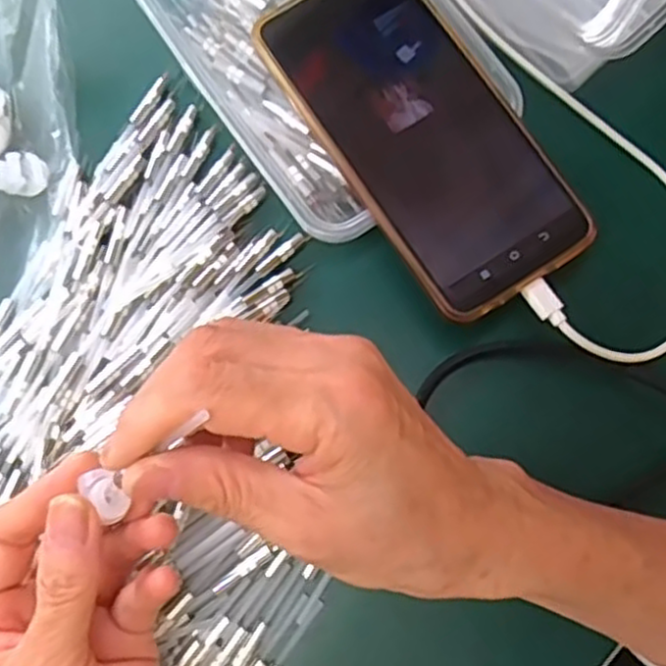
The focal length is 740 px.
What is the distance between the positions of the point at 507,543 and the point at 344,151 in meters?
0.179

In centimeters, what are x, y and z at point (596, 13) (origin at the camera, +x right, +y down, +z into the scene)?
(13.5, -16.3, 38.3)

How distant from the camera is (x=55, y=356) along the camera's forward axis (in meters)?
0.331

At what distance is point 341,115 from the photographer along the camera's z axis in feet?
1.078

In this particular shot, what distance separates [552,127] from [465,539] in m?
0.227

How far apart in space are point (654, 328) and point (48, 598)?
273mm

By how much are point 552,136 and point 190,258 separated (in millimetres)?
185

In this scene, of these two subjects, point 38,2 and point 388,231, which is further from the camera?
point 38,2

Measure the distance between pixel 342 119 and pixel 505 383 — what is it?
0.474 ft

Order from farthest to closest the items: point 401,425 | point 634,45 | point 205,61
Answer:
point 205,61 → point 634,45 → point 401,425

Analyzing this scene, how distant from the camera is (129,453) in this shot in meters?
0.219

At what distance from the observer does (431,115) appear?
328 mm

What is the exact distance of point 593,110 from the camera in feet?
1.201

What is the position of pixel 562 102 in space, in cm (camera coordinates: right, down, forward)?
(11.3, -11.3, 36.7)

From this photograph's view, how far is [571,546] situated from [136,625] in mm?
159

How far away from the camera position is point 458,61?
334 mm

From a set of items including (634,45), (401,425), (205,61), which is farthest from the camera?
(205,61)

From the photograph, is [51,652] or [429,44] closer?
[51,652]

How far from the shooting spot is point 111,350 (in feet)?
1.082

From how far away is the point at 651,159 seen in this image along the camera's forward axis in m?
0.364

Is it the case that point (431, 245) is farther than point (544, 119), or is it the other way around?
point (544, 119)

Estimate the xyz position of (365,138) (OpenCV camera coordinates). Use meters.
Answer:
(0.014, -0.084, 0.326)

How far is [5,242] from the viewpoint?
1.173 ft
